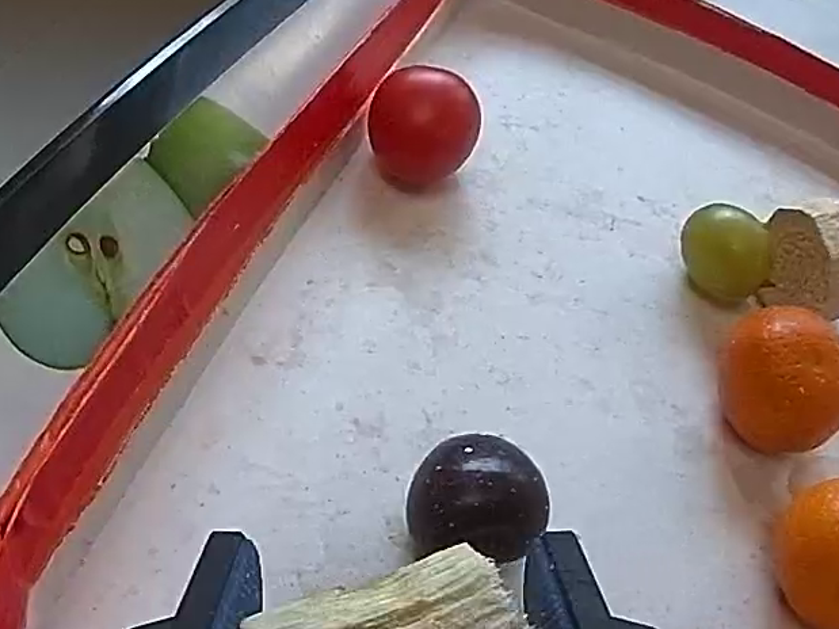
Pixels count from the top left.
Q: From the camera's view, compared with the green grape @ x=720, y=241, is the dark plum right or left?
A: left
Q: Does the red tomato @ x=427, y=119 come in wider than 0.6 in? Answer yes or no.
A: yes
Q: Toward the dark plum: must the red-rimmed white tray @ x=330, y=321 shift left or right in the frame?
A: right
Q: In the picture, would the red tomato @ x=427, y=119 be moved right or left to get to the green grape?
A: right
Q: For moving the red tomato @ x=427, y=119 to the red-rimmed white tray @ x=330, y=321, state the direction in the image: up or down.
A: down
